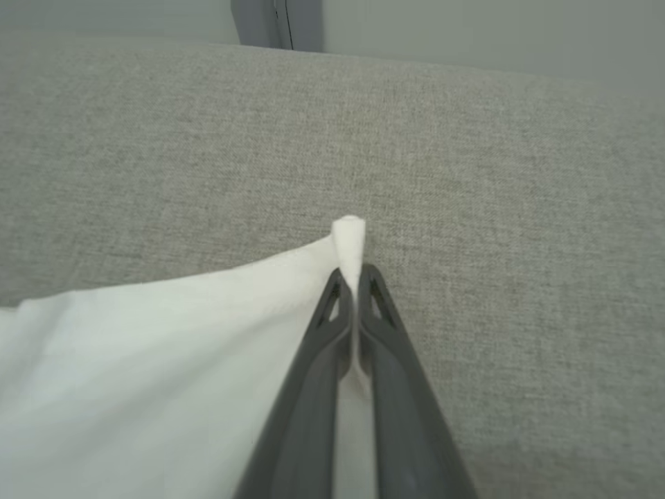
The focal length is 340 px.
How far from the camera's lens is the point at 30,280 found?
0.344ft

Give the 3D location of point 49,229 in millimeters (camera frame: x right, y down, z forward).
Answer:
(-93, -6, 112)

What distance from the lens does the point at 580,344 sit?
99 millimetres

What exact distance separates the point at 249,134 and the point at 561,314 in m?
0.12

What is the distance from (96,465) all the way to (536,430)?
0.377 feet

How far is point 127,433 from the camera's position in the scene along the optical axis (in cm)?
8.8

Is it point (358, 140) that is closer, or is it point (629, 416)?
point (629, 416)

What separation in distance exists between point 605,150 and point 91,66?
222mm

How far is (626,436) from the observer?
0.09 metres

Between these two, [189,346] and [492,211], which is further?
[492,211]

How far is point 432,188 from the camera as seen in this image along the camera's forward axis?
0.397 ft

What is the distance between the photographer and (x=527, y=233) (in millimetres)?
114

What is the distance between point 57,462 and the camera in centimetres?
8.4

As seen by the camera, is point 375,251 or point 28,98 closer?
point 375,251

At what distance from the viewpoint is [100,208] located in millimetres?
115

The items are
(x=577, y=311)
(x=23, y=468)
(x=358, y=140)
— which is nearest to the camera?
(x=23, y=468)

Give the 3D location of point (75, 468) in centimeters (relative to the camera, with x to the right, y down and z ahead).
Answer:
(-6.4, 5.5, 8.4)

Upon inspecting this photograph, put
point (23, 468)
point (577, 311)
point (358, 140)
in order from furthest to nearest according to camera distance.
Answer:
1. point (358, 140)
2. point (577, 311)
3. point (23, 468)

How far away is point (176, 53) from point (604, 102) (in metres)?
0.19

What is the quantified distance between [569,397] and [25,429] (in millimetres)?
147

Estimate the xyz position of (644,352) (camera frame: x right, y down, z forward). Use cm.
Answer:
(9.5, 3.1, 9.9)

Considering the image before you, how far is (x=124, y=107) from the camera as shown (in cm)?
13.7

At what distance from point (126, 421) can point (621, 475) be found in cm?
13.3
